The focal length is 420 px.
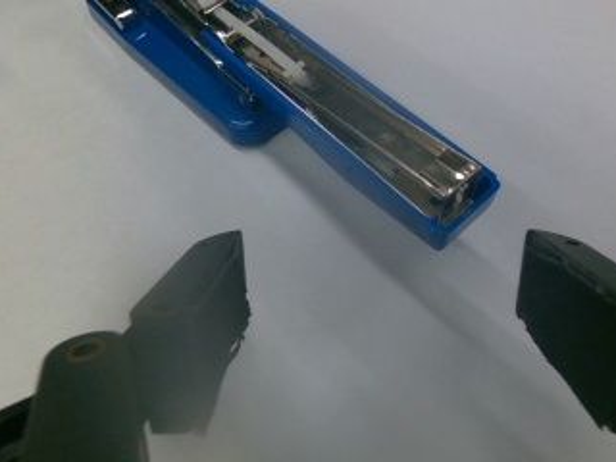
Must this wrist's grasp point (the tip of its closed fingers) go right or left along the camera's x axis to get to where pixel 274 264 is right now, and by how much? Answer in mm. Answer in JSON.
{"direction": "left", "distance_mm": 30}

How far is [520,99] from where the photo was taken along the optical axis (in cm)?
16.1

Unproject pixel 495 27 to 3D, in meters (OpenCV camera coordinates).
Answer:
(0.084, -0.091, 0.179)

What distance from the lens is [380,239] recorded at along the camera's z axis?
5.56 inches

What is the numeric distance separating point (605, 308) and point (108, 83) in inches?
7.86

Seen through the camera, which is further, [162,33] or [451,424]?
[162,33]

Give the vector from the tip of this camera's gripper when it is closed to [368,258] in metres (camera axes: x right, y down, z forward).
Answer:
(0.002, 0.003, 0.027)

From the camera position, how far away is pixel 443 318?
127 millimetres

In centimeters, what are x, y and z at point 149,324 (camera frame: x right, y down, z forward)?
(-2.5, 1.5, 6.8)

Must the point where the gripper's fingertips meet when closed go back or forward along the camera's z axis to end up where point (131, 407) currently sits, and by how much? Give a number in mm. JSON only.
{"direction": "back", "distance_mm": 52}

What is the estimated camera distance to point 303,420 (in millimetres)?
120

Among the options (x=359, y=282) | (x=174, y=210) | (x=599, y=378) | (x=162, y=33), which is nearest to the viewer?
(x=599, y=378)

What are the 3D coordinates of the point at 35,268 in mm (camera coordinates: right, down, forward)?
(-94, 13, 153)

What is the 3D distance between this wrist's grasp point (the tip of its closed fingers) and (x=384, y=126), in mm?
38

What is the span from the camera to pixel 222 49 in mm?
148

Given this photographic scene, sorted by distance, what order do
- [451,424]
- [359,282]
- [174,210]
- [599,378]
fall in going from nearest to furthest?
[599,378] → [451,424] → [359,282] → [174,210]

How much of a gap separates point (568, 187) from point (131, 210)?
158 millimetres

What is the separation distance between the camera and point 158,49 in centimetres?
18.1

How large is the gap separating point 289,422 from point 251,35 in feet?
0.41

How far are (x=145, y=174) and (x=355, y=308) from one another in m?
0.10

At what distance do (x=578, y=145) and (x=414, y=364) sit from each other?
0.10 m

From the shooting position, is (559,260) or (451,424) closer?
(559,260)

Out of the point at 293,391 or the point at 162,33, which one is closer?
the point at 293,391

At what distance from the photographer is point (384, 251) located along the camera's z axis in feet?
0.46

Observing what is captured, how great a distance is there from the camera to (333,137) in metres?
0.12

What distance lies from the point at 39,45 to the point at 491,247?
0.724 ft

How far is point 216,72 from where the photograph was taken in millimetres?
163
